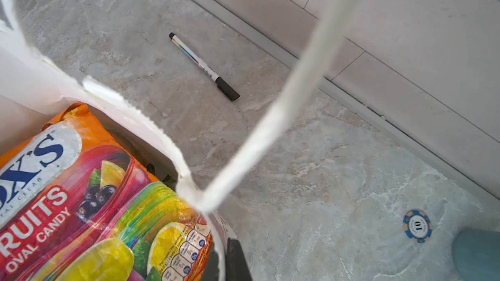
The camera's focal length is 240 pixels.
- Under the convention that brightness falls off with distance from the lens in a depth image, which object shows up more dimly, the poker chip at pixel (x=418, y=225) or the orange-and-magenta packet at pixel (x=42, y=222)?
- the poker chip
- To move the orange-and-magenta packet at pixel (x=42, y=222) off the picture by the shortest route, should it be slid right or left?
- left
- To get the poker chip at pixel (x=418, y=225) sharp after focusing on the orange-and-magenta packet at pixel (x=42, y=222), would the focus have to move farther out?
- yes
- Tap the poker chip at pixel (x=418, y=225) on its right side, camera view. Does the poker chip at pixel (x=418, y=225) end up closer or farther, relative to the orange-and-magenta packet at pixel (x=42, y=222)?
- closer
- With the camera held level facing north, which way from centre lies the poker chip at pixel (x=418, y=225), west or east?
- east
